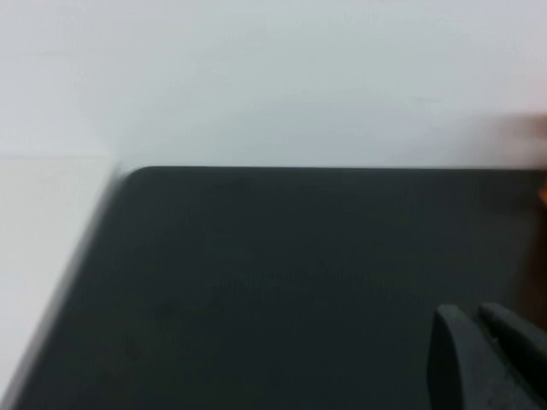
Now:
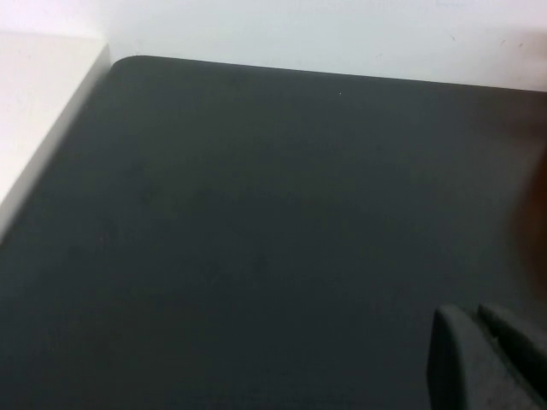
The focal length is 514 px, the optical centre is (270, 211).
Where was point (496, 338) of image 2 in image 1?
on the gripper
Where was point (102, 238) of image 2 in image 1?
[124, 365]
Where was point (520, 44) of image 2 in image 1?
[505, 128]
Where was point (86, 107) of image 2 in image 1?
[102, 225]
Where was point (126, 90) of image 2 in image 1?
[137, 205]
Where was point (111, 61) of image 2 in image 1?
[121, 176]
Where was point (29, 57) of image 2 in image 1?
[45, 180]
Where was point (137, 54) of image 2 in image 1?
[145, 165]
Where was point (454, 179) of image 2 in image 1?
[456, 270]
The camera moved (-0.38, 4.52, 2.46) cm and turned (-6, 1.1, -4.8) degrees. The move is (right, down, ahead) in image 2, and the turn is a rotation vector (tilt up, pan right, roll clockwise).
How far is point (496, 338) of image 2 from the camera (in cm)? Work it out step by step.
Same point in image 1: it moves with the camera, so can't triangulate
Depth by eye ~ 9.4 cm
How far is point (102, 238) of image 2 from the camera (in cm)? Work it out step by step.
Same point in image 1: (124, 365)
Lens distortion: small
With the camera's turn undone = (124, 365) rotated by (6, -1.1, 4.8) degrees = (107, 296)
Parallax in y = 296 - 238 = 58 px
Pixels from centre = 296 - 211 = 85 px
Depth = (focal length * move down - pixels from centre * move ahead) / parallax = (514 * 4.52 - 85 * 2.46) / 58 = (2323.28 - 209.1) / 58 = 2114.18 / 58 = 36.5 cm
